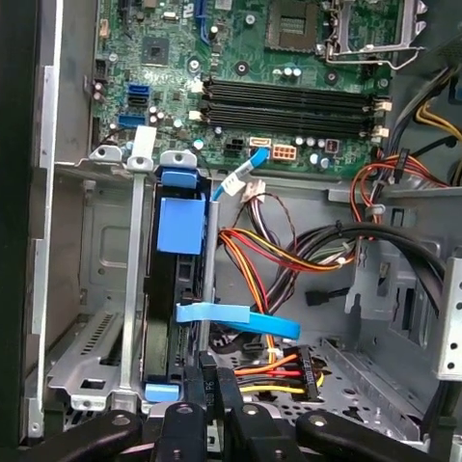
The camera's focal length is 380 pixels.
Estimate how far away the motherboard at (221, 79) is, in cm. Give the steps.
Actual size ~ 24.3 cm
Edge pixels: (95, 70), (387, 92)
Apparent size = sqrt((387 - 95)**2 + (92 - 70)**2) = 293 px
Distance from the camera = focal length * actual size / apparent size = 380 * 24.3 / 293 = 31.5 cm
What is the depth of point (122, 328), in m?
0.290
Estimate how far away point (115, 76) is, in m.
0.313
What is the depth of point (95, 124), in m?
0.314
